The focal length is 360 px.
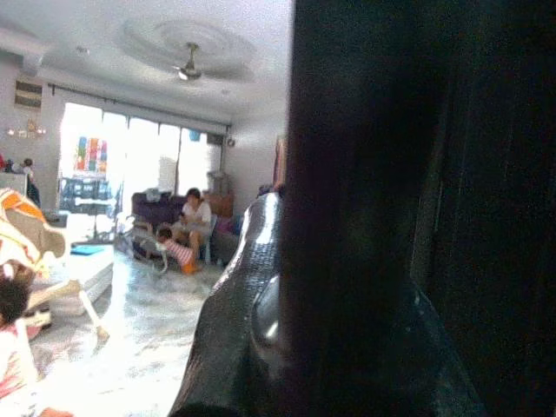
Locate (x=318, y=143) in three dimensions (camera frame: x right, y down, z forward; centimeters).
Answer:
(0.6, -1.1, 6.1)

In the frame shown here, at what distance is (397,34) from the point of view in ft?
0.189

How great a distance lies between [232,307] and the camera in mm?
61

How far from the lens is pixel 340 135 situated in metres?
0.059

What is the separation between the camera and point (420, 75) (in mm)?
59

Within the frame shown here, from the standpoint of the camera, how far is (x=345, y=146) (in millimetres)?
60

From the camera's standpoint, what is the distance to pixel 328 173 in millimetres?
61

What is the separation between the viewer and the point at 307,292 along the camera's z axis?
64 millimetres

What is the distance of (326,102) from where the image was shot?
0.195ft

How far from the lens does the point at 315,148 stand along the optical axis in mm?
61

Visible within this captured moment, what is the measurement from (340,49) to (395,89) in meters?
0.011

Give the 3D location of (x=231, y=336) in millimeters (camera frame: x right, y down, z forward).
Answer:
(-8, 22, 60)

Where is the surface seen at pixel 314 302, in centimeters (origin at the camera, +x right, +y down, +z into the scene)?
(0.6, 1.7, 6.3)
